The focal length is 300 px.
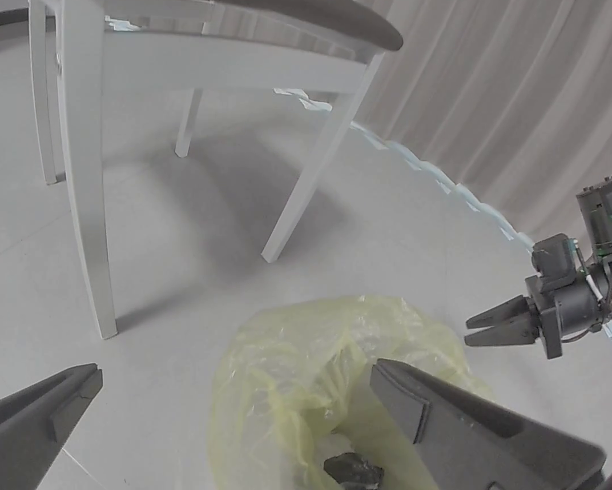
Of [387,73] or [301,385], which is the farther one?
[387,73]

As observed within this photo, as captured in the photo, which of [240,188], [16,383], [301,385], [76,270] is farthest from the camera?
[240,188]

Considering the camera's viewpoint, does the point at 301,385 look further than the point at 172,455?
No

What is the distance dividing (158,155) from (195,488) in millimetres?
690

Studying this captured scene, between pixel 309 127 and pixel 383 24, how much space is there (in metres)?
0.912

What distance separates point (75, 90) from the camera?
12.6 centimetres

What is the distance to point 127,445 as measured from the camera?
0.922 ft

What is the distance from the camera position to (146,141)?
66.9 centimetres

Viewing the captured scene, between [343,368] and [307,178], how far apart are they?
1.000ft

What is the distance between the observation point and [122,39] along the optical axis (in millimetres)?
125

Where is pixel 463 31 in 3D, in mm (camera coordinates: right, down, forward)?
(705, -844, 1013)

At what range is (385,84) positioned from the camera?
4.009 feet

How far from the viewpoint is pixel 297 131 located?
1.082m

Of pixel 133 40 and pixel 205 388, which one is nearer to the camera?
pixel 133 40

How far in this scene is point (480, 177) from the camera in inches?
51.38

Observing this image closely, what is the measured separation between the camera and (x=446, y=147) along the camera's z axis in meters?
1.287

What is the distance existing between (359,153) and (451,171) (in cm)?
48.7

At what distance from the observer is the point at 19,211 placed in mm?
379

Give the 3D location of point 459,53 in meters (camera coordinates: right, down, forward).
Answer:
(0.687, -0.764, 1.063)

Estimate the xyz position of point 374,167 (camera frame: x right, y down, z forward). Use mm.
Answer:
(270, -292, 1132)

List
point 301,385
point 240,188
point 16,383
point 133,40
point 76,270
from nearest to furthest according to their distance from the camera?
point 133,40 → point 301,385 → point 16,383 → point 76,270 → point 240,188

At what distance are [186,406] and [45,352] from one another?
0.697ft

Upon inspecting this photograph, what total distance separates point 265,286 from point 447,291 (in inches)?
20.71
